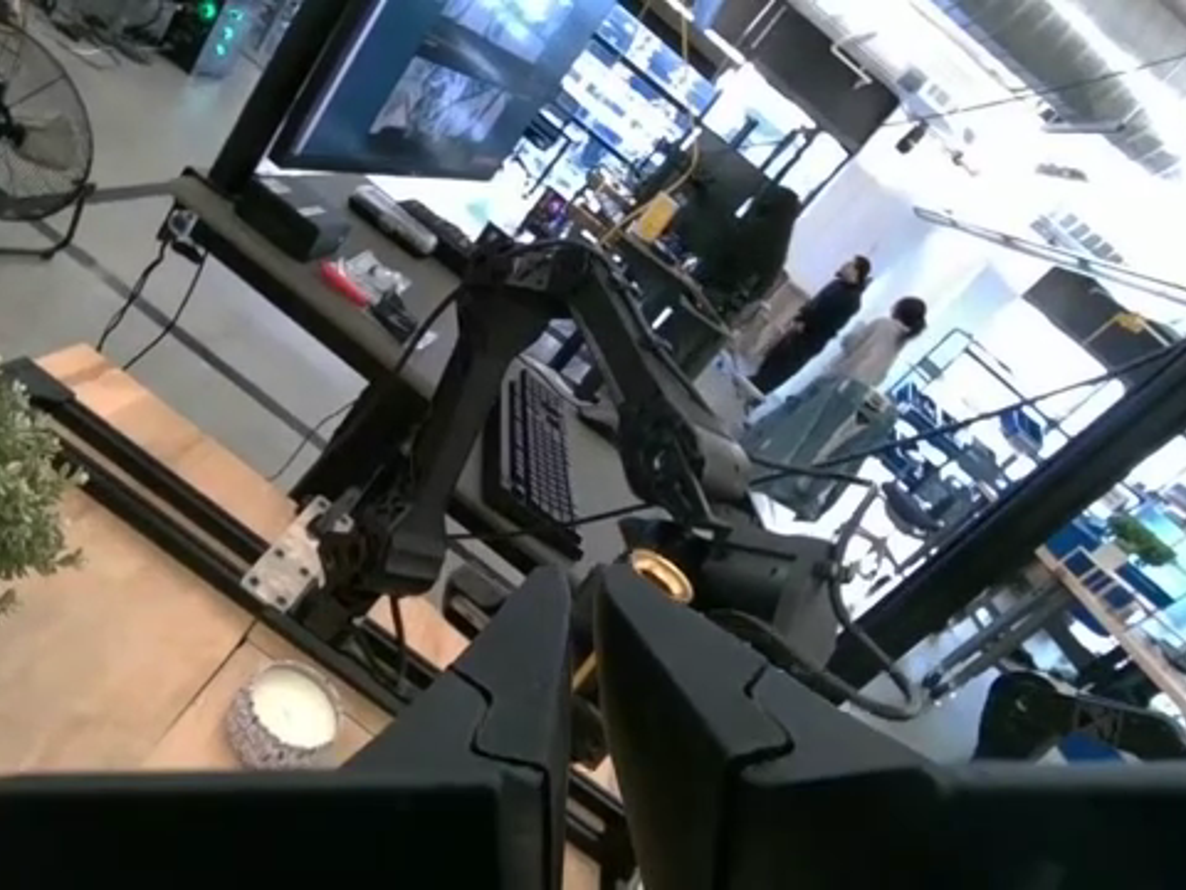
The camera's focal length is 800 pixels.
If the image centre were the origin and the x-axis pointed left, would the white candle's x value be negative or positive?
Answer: positive
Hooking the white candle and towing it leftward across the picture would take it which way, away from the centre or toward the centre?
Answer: away from the centre
